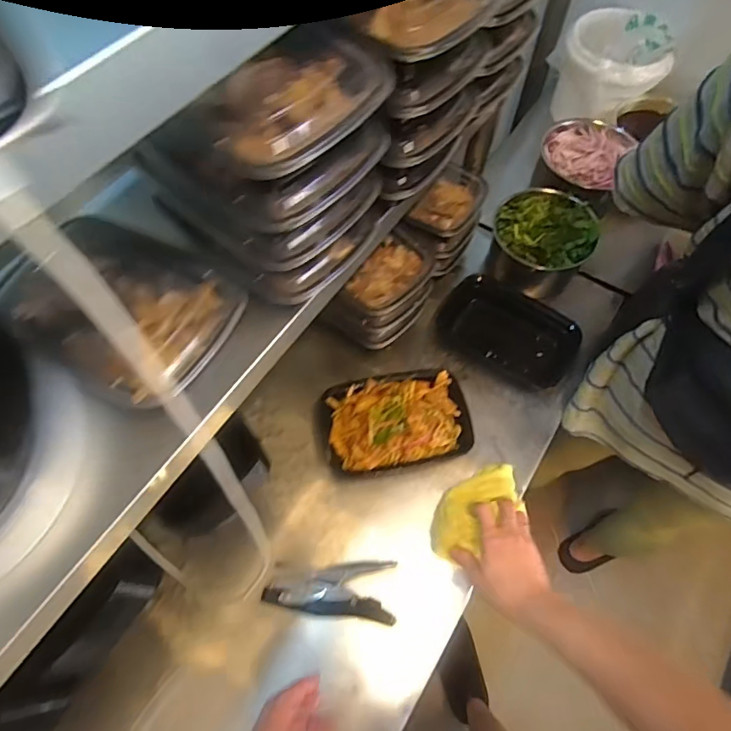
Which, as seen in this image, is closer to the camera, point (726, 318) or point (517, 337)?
point (726, 318)

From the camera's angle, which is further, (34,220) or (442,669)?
(442,669)

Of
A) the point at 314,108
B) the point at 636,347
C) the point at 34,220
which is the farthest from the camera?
the point at 636,347

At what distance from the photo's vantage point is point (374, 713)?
556mm

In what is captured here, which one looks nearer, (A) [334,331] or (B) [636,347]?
(B) [636,347]

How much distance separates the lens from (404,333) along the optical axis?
0.769 meters

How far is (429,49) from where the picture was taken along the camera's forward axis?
13.79 inches

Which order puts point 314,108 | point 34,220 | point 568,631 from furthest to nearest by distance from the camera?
1. point 568,631
2. point 314,108
3. point 34,220

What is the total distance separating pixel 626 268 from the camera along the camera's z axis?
87.6cm

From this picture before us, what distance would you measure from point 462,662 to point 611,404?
2.938ft

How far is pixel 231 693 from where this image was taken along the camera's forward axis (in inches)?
22.04

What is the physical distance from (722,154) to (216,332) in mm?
461

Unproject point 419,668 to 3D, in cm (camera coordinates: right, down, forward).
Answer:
(6.5, 36.8, 58.1)

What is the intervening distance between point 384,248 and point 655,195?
33.5cm

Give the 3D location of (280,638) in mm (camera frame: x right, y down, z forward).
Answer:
(-103, 330, 579)

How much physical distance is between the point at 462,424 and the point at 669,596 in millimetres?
1054

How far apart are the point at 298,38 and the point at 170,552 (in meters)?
0.594

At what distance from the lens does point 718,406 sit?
1.671 ft

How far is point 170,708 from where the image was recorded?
557 mm

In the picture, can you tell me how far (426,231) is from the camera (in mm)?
712

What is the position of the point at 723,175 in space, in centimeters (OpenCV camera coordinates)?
(31.8, -16.8, 42.4)

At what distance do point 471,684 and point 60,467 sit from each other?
1207 mm

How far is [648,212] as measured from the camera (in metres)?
0.543
